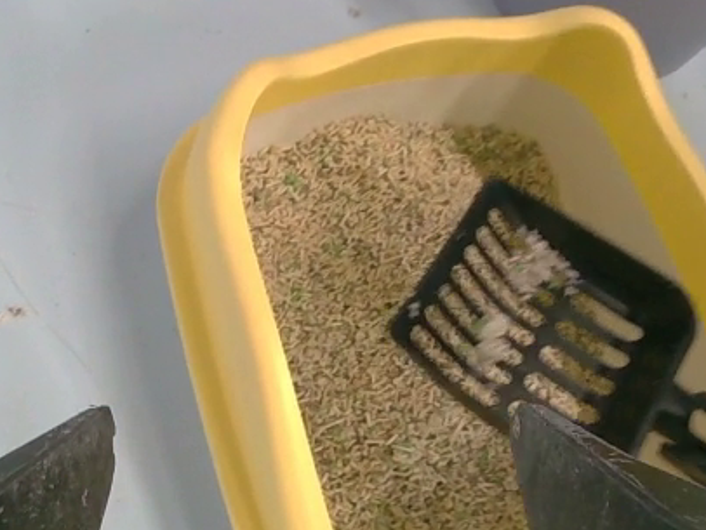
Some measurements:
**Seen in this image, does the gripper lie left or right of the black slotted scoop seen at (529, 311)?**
left

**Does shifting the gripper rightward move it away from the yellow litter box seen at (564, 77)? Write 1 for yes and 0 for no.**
0

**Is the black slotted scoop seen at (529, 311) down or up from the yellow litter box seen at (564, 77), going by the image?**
down

